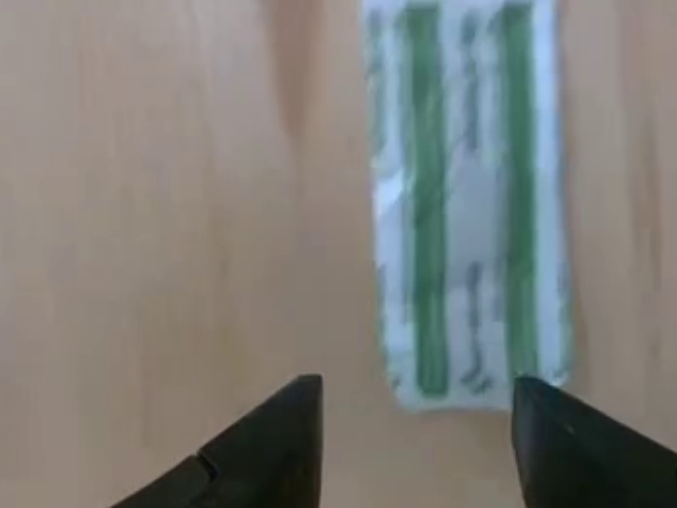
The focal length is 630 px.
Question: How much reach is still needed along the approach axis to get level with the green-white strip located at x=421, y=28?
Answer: 4.5 cm

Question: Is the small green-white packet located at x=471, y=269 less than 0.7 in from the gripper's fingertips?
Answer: No

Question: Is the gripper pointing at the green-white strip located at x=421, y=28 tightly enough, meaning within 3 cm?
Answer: No

